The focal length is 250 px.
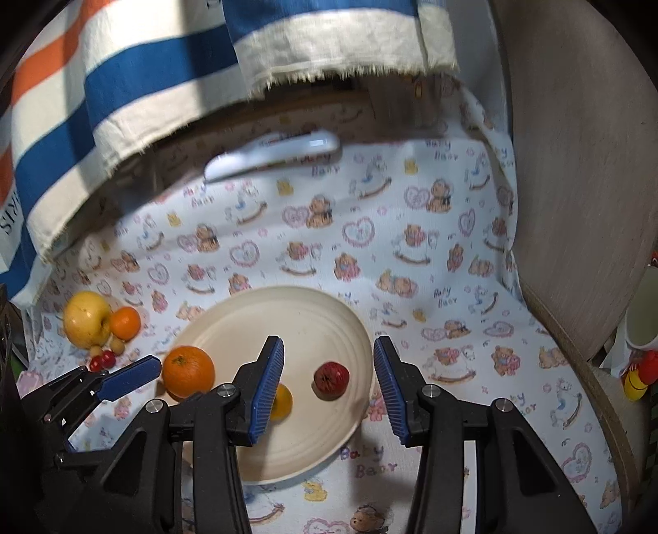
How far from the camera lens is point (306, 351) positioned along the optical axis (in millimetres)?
216

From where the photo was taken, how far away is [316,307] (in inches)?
9.66

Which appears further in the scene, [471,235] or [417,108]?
[471,235]

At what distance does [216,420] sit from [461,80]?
0.365 metres

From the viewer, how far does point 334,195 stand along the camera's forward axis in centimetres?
24.9

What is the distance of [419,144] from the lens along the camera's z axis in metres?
0.226

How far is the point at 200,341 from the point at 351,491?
0.650 feet

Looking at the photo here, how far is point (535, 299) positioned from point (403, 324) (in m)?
0.170

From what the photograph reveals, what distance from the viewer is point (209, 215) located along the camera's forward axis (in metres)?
0.244

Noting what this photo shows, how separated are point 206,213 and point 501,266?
36.1 cm

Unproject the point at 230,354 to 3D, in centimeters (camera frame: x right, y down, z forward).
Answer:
(-9.4, 7.4, 22.1)

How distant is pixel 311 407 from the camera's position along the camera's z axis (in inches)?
6.81

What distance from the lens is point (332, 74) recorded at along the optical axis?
0.445 ft

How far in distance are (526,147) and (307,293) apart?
291 mm

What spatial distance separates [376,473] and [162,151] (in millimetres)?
473

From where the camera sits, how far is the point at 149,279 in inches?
11.22

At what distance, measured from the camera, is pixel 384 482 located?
0.395ft

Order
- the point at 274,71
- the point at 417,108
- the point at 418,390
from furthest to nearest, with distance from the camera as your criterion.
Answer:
the point at 417,108
the point at 274,71
the point at 418,390

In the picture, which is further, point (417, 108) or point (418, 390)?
point (417, 108)

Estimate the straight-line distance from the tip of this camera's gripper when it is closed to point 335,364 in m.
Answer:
0.054

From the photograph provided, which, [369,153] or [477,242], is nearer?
[369,153]

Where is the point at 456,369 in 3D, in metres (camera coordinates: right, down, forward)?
(0.110, 0.080, 0.188)

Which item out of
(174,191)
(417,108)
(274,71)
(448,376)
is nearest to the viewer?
(274,71)

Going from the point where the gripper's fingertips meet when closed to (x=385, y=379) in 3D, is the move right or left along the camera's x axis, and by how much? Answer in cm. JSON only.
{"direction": "right", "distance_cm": 2.1}

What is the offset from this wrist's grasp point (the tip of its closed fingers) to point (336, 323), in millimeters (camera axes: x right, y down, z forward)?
(5, 6, 101)

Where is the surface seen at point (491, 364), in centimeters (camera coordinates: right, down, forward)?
(14.5, 7.8, 18.2)

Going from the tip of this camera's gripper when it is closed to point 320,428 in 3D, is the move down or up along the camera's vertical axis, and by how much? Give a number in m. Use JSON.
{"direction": "down", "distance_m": 0.071}
